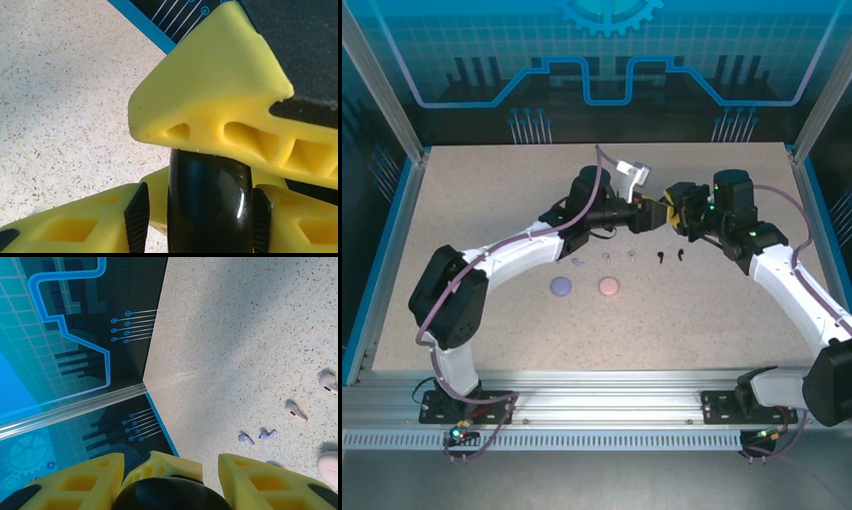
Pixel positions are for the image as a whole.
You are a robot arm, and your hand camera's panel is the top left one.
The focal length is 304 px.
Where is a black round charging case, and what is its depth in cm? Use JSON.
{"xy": [209, 213], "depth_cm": 7.2}
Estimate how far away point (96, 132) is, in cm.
37.8
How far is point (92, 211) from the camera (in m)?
0.071
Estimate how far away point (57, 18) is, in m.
0.461
